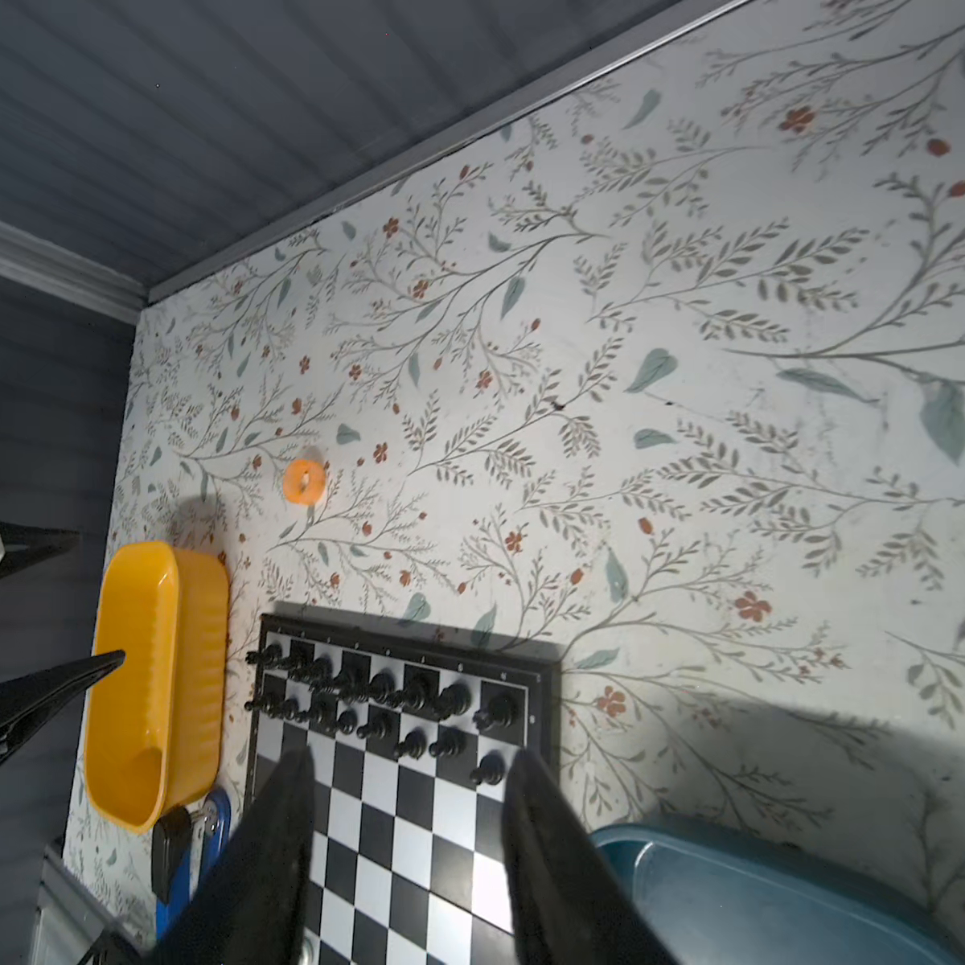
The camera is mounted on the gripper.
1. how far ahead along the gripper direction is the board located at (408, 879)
143 millimeters.
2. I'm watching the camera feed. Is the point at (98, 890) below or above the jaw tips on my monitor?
Below.
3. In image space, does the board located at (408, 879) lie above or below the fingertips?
Below.
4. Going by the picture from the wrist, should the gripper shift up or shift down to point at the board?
Down.
